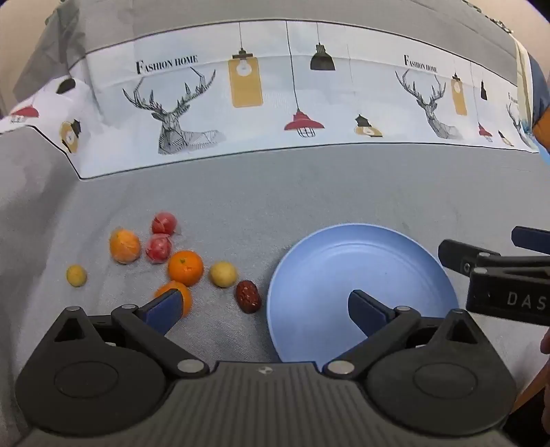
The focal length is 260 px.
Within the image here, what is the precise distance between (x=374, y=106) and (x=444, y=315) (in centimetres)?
47.6

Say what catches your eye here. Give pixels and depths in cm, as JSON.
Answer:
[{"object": "blue plate", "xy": [361, 261], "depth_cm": 27.1}, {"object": "dark red date", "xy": [248, 296], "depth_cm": 23.9}]

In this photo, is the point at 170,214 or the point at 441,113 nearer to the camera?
the point at 170,214

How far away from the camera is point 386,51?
0.463 meters

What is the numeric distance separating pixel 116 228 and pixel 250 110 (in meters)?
0.332

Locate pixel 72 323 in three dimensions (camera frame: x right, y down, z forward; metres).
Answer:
(-0.075, 0.035, 0.071)

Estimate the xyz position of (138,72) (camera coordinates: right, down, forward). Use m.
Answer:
(-0.267, -0.324, 0.400)

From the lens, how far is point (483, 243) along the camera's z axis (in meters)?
0.291

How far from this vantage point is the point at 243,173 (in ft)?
1.266

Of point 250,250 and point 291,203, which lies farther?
point 291,203

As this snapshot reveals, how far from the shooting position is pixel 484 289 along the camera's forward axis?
0.080 meters

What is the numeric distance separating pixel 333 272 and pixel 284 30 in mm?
494

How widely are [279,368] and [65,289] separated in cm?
31.3

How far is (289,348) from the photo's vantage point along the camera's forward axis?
0.684 feet

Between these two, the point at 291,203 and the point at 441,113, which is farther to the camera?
the point at 441,113

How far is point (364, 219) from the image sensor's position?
1.061 feet

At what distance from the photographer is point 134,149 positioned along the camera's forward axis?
1.386 ft

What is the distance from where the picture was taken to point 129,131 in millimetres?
439
